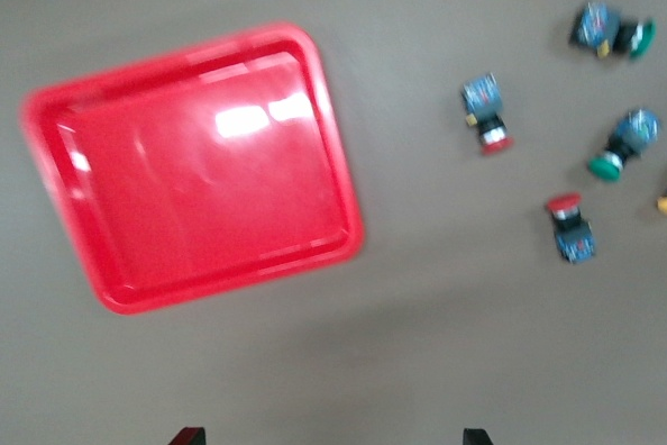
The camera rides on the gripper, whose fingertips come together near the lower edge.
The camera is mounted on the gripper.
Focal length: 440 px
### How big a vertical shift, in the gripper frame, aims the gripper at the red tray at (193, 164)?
up 15.9 centimetres

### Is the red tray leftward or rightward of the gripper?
left

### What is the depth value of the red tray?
~51.0 centimetres

